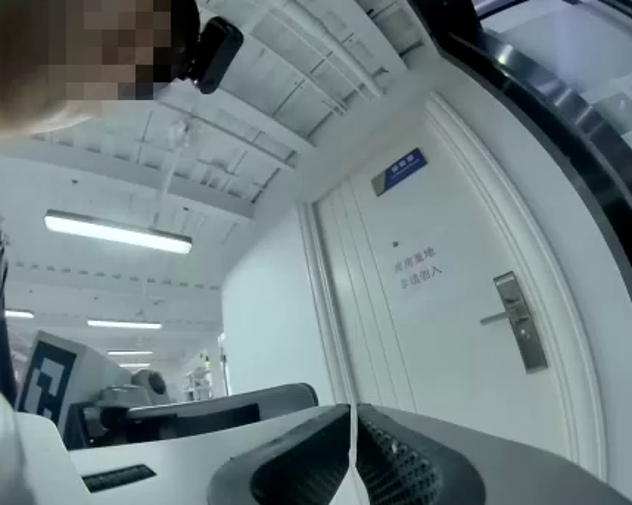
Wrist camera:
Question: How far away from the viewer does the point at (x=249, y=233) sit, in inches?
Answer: about 79.8 inches

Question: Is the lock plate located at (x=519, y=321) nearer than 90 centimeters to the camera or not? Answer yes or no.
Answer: yes

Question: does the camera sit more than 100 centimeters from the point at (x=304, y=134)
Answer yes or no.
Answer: yes

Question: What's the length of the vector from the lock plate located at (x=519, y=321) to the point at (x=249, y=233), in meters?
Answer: about 1.994 meters

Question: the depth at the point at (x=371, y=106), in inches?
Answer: about 51.9 inches

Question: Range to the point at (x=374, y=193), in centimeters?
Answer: about 110.5 centimeters

